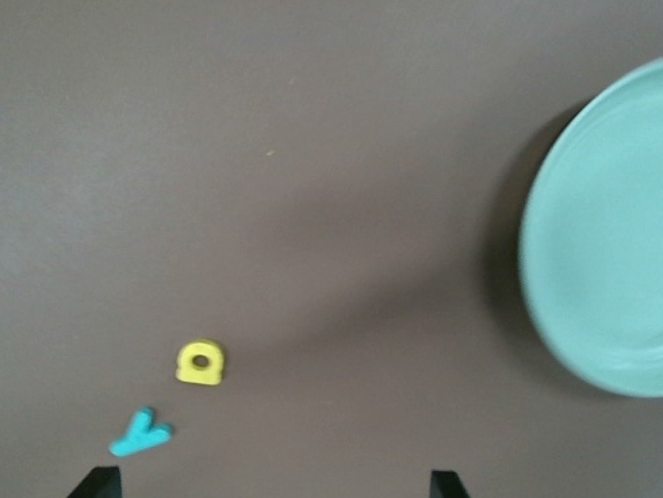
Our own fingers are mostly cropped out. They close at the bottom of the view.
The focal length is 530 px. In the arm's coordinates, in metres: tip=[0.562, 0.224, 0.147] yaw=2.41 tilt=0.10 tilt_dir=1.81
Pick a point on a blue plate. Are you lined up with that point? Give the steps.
Blue plate: at (631, 238)
Spot straight below the gripper: (272, 347)
Gap right in the image: about 0.221 m
Gap up in the image: about 0.062 m
Image right, in the arm's axes = (cos(yaw), sin(yaw)) = (cos(2.41), sin(2.41)) = (-0.744, 0.668)
Image up, in the arm's axes = (-sin(yaw), cos(yaw)) = (-0.668, -0.744)
Move = gap right * image right + gap up * image up = 0.221 * (-0.744, 0.668) + 0.062 * (-0.668, -0.744) = (-0.206, 0.102) m
Goal = tip + move = (0.562, 0.224) + (-0.206, 0.102) = (0.356, 0.326) m
Distance to move = sqrt((-0.206)^2 + 0.102^2) = 0.230 m
Lined up (within 0.02 m)? 0.230 >= 0.02, so no
